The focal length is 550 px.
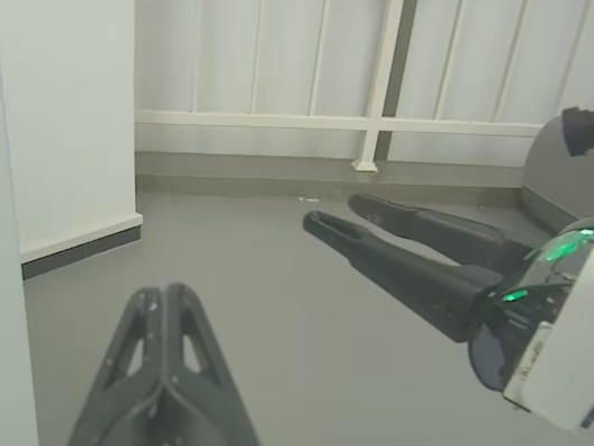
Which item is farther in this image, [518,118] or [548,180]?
[518,118]

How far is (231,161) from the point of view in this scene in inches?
80.37

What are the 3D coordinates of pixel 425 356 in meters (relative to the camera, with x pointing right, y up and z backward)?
(0.247, -0.264, -1.142)

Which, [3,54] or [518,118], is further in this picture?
[518,118]

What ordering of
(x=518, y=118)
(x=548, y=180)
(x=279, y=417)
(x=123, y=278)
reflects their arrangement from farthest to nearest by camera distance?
(x=518, y=118) > (x=548, y=180) > (x=123, y=278) > (x=279, y=417)

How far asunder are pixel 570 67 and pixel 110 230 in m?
1.527

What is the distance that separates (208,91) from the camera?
6.477ft

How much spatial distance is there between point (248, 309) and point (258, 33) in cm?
106.3

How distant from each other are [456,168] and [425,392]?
1.242 metres

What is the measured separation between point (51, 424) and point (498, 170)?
176.2 centimetres

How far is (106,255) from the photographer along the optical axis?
1.351m

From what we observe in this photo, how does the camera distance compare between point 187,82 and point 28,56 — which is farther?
point 187,82

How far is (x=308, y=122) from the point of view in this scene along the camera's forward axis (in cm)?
202.0

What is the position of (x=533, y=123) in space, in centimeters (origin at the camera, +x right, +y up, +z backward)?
(75.5, 31.9, -202.2)

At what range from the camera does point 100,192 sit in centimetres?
130.9

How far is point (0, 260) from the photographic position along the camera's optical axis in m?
0.504

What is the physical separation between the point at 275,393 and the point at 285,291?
0.370 meters

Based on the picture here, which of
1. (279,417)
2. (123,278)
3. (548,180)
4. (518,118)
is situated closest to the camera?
(279,417)

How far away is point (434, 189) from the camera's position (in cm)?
198.7

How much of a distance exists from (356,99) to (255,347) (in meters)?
1.172

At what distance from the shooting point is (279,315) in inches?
47.35

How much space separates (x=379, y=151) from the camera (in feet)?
6.836

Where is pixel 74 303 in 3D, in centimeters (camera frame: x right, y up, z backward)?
(-48.1, -17.4, -113.2)
